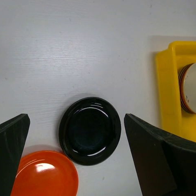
The gap from the gripper tips to the yellow plastic bin located at (x=165, y=93) is around 358 mm.
Relative to my fingers, the orange plate located at (x=46, y=173) is on my left.
Relative to the gripper, the black plate located at (x=89, y=131) is on the right.
The orange plate located at (x=46, y=173) lies ahead of the gripper tips, along the gripper axis, by 6 mm.
